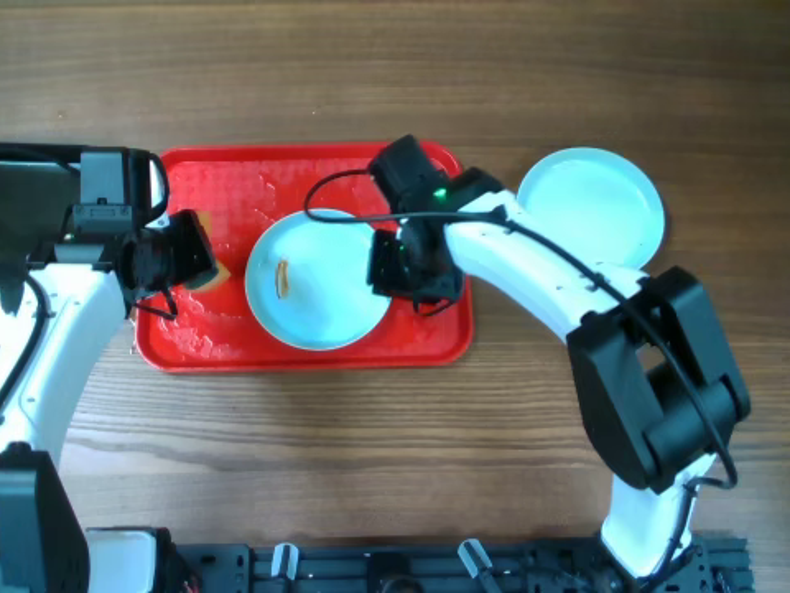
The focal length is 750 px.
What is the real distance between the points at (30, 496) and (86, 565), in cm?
9.2
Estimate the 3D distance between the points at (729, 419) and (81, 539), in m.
0.426
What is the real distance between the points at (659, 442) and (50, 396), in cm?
38.8
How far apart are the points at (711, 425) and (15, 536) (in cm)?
43.1
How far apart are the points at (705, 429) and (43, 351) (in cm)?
43.6
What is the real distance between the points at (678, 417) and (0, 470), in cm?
41.2
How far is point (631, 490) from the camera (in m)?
0.579
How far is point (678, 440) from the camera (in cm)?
48.7
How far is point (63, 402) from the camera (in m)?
0.489
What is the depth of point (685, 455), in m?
0.494
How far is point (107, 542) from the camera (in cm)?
58.7
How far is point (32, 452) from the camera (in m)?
0.422
